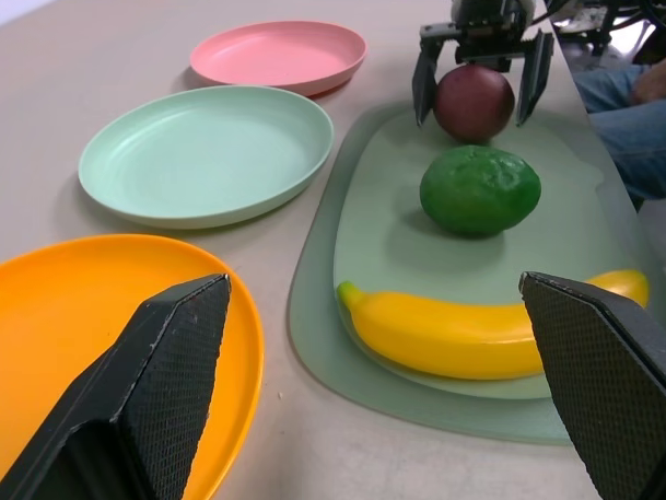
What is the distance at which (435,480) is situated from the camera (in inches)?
6.77

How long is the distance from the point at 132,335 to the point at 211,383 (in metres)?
0.026

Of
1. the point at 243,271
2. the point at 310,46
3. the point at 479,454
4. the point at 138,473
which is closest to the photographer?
the point at 138,473

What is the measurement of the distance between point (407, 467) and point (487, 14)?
0.302 metres

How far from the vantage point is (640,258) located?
243mm

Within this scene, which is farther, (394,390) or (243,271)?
(243,271)

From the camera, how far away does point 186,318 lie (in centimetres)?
7.7

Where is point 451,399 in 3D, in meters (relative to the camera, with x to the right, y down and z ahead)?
(0.053, 0.068, 0.193)

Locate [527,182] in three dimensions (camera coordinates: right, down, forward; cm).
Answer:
(11.0, -3.8, 24.0)

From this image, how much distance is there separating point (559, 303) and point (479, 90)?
263mm

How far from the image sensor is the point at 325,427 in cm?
19.0

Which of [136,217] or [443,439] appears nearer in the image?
[443,439]

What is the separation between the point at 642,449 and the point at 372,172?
0.909 feet

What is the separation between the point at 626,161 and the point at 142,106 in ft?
2.850

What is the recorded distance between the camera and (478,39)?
32.3 cm

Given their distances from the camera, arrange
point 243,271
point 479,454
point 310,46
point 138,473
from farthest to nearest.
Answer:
point 310,46 > point 243,271 > point 479,454 > point 138,473

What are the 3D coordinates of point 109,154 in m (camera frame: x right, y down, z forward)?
(-0.183, -0.078, 0.351)

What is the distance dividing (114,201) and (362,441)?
23.7cm

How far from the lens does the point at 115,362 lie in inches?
2.51

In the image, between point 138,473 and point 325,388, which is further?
point 325,388

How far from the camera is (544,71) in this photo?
29.3cm

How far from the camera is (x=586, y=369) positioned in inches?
2.94

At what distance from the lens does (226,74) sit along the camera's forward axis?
1.525 feet
